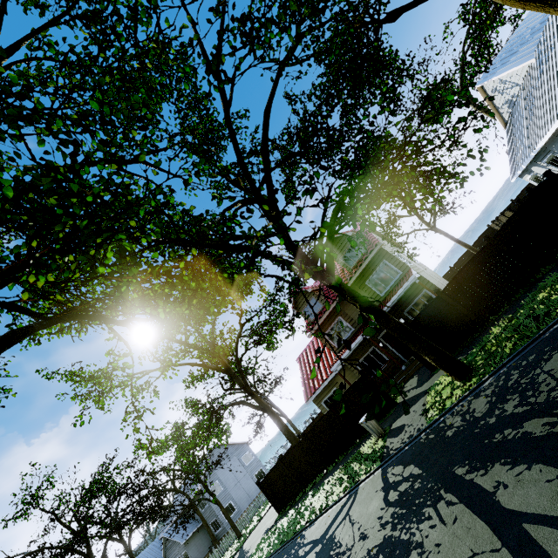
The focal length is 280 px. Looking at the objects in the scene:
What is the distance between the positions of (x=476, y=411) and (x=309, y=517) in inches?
362

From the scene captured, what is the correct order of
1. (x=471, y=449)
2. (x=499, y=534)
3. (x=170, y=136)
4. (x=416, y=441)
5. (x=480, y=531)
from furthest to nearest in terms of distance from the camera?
(x=170, y=136) → (x=416, y=441) → (x=471, y=449) → (x=480, y=531) → (x=499, y=534)

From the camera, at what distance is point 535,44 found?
16.1 metres

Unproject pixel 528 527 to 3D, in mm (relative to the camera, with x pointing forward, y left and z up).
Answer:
(3496, -3130, -3119)

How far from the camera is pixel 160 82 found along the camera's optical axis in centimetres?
1310

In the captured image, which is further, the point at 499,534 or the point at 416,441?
the point at 416,441

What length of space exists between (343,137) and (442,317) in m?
9.00

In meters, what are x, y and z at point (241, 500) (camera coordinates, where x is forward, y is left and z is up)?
(38.00, 5.17, -30.10)

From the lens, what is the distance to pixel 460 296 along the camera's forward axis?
11.8 meters

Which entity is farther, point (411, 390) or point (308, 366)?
point (308, 366)

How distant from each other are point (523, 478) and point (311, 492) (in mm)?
12973

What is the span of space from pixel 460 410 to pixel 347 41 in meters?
13.7

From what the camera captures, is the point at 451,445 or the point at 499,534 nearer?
the point at 499,534

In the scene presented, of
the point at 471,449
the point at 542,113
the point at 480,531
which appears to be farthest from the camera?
the point at 542,113

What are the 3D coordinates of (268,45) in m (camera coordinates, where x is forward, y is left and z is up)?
(8.84, 0.32, 7.39)

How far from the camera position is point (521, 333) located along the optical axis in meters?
7.85

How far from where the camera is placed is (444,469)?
609 centimetres

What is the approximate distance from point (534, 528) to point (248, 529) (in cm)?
2805

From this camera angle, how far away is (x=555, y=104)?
13305mm

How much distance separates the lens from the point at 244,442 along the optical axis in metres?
44.7

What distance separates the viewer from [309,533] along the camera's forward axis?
10508 millimetres

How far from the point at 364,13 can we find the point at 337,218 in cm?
831

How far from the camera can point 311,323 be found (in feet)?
64.5
